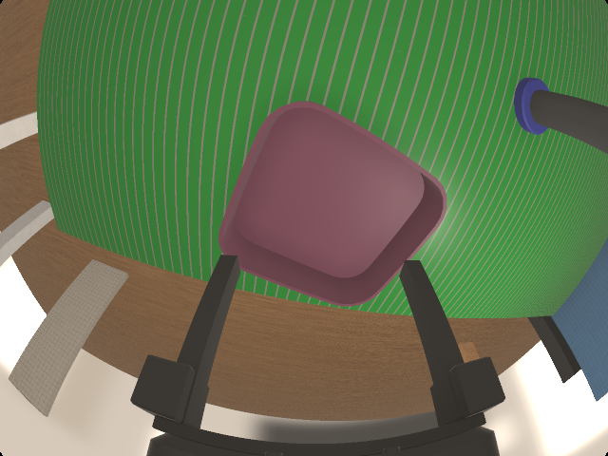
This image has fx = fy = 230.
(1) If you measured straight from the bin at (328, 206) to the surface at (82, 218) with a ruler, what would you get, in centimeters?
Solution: ~49.6 centimeters
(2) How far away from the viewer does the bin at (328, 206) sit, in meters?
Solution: ~0.311 meters
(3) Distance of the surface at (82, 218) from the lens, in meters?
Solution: ~0.335 meters
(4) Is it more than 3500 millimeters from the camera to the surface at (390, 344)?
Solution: No
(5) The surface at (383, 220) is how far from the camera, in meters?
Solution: ~0.319 meters
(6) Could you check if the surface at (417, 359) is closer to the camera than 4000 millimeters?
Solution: Yes
